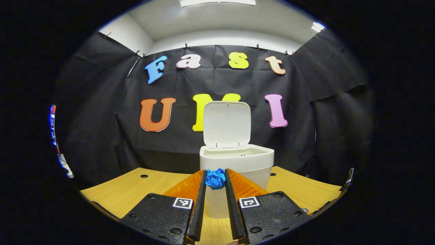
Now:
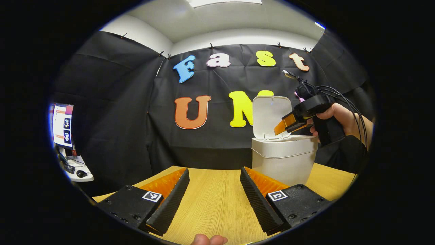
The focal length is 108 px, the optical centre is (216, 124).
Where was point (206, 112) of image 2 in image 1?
[169, 115]
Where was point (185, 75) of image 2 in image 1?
[154, 76]
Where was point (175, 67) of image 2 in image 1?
[146, 67]
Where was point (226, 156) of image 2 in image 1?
[187, 160]
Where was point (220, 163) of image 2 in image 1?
[182, 167]
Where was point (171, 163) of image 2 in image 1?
[137, 165]
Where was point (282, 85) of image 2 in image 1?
[252, 88]
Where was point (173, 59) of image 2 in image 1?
[147, 59]
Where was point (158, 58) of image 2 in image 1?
[133, 57]
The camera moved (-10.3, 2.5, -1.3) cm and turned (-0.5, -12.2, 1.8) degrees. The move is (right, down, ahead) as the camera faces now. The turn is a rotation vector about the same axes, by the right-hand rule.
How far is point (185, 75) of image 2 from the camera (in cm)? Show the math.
In image 1: (154, 76)
Lens distortion: too large to triangulate
Depth by eye ≈ 82.1 cm
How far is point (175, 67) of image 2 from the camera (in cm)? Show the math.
In image 1: (146, 67)
Lens distortion: too large to triangulate
Depth by eye ≈ 83.6 cm
